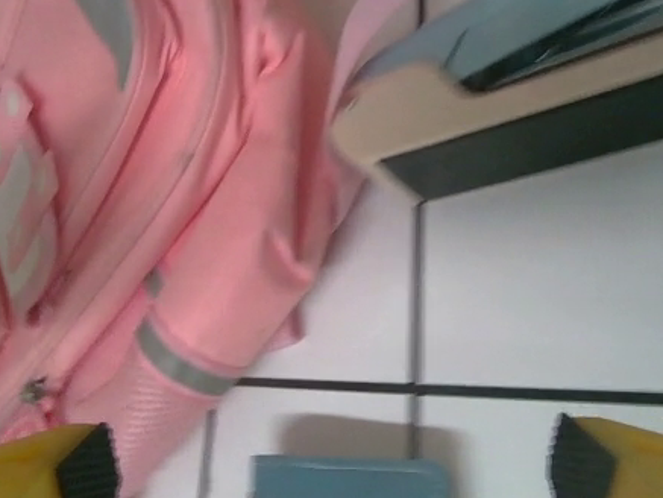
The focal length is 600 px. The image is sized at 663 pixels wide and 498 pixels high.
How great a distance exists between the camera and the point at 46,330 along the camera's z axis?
0.27 m

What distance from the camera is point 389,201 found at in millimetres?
241

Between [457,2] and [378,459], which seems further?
[457,2]

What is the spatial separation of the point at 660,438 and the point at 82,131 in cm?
23.3

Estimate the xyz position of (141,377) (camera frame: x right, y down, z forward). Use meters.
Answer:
(-0.071, 0.048, 0.223)

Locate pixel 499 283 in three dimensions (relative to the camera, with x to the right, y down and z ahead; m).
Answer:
(0.058, 0.012, 0.207)

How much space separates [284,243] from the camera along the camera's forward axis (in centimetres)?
21.4

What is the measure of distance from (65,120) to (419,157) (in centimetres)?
15.8

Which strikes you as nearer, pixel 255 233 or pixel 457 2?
pixel 255 233

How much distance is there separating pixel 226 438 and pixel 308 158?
0.414ft

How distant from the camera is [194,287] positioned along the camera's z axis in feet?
0.71

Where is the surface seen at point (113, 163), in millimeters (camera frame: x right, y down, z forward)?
(-88, -34, 237)

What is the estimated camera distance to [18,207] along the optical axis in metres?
0.27

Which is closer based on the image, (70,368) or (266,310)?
(266,310)

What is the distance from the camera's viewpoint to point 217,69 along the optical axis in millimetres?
215

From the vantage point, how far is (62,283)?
261mm

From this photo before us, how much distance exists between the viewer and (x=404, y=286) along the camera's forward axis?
0.23 metres

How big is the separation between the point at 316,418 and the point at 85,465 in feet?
0.52

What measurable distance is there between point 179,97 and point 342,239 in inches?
3.37

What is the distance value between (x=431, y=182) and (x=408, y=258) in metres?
0.03

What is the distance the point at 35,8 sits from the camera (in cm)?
27.9
